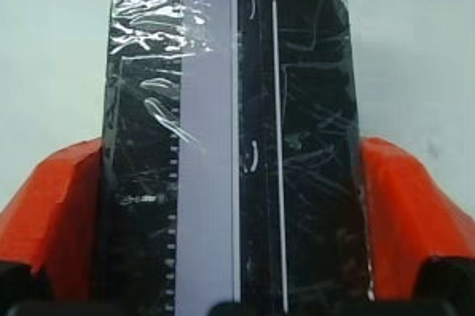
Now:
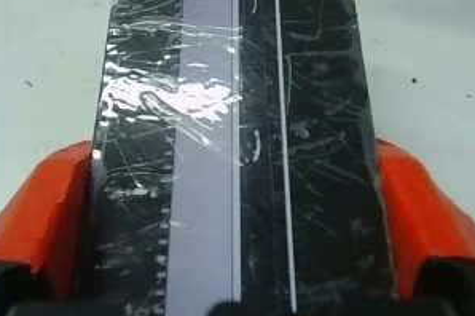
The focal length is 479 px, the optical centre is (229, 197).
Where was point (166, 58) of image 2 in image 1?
moved
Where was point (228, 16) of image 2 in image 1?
moved
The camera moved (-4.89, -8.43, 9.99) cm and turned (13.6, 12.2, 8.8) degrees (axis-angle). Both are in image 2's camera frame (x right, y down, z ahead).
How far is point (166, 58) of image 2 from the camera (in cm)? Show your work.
Match in image 1: it moved, so can't triangulate
Depth ≈ 12.1 cm
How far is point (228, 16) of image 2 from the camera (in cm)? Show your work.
Match in image 1: it moved, so can't triangulate
Depth ≈ 12.5 cm
